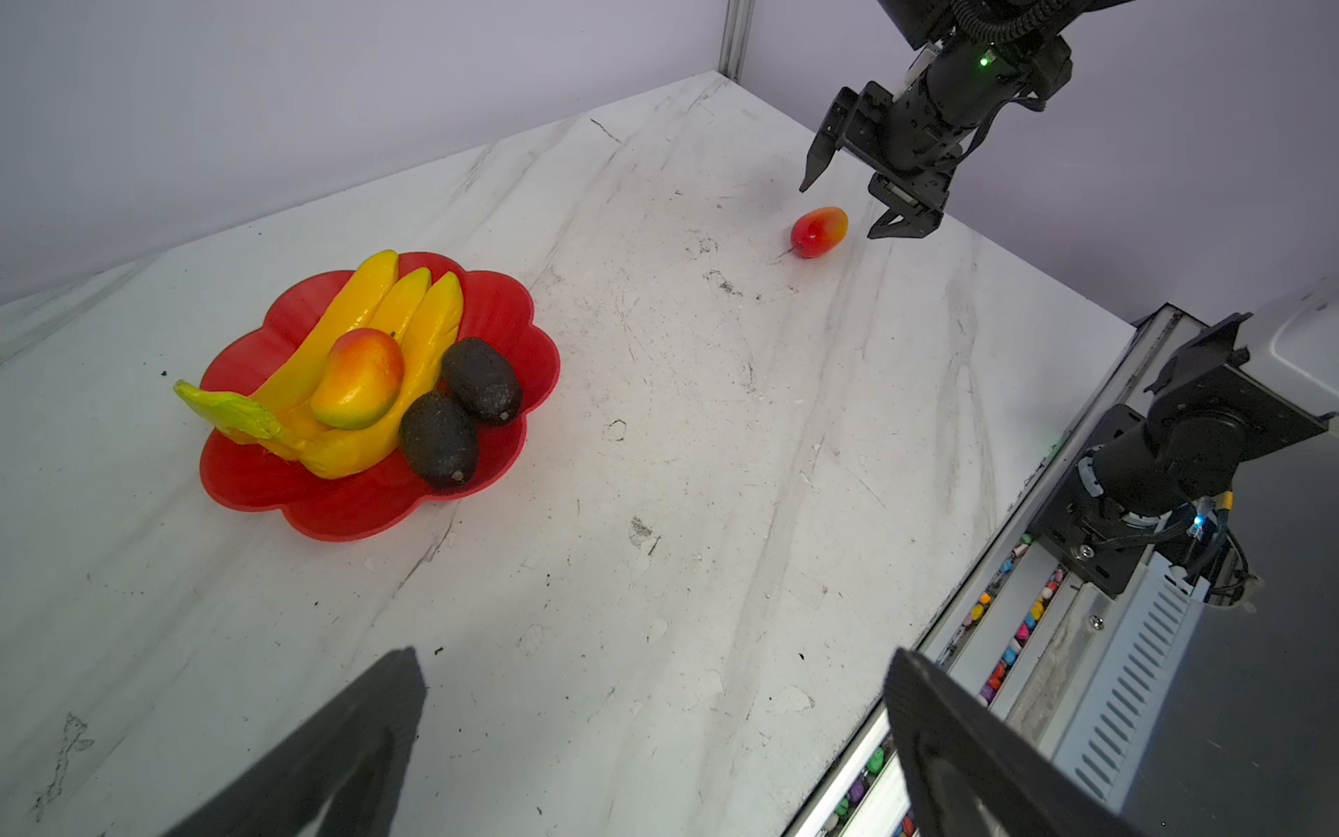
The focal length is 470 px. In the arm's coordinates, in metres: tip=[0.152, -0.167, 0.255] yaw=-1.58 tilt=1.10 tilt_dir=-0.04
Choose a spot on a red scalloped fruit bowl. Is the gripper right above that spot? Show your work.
Red scalloped fruit bowl: pixel (356, 507)
Going straight down, the gripper lands at: (627, 751)
Gap right in the image ~ -0.193 m
Gap up in the image ~ 0.131 m
Image right, in the arm's axes = (cos(yaw), sin(yaw)) = (cos(-1.58), sin(-1.58)) = (-0.009, -1.000)
Image up, in the arm's axes = (-sin(yaw), cos(yaw)) = (1.000, -0.009)
Move = gap right * image right + gap up * image up = -0.193 * (-0.009, -1.000) + 0.131 * (1.000, -0.009) = (0.133, 0.192) m
Goal = tip + move = (0.152, -0.167) + (0.133, 0.192) = (0.285, 0.025) m
Length of the move = sqrt(0.133**2 + 0.192**2) = 0.234 m
Lined up (within 0.02 m)? 0.234 >= 0.02, so no
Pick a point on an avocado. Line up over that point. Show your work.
Avocado: pixel (476, 370)
Going straight down, the gripper lands at: (627, 751)
Gap right in the image ~ -0.123 m
Gap up in the image ~ 0.225 m
Image right, in the arm's axes = (cos(yaw), sin(yaw)) = (cos(-1.58), sin(-1.58)) = (-0.009, -1.000)
Image up, in the arm's axes = (-sin(yaw), cos(yaw)) = (1.000, -0.009)
Move = gap right * image right + gap up * image up = -0.123 * (-0.009, -1.000) + 0.225 * (1.000, -0.009) = (0.226, 0.121) m
Goal = tip + move = (0.152, -0.167) + (0.226, 0.121) = (0.378, -0.046) m
Length of the move = sqrt(0.226**2 + 0.121**2) = 0.256 m
Lined up to begin with (within 0.02 m)? 0.256 >= 0.02, so no
